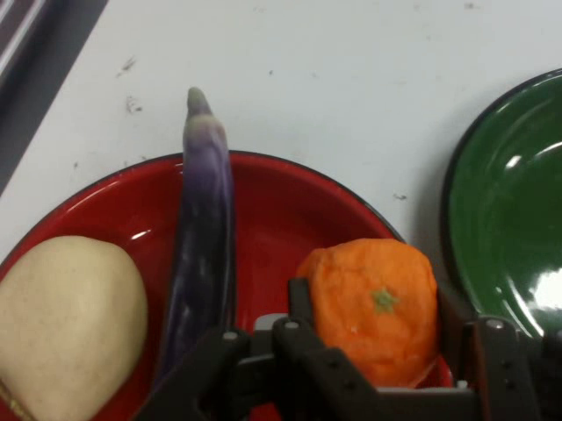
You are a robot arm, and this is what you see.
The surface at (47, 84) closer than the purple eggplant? No.
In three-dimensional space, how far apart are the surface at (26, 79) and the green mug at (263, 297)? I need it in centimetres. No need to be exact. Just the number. No green mug in this image.
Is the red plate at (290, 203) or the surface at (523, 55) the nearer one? red plate at (290, 203)
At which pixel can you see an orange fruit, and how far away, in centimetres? (373, 306), 16cm
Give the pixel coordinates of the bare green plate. (508, 219)
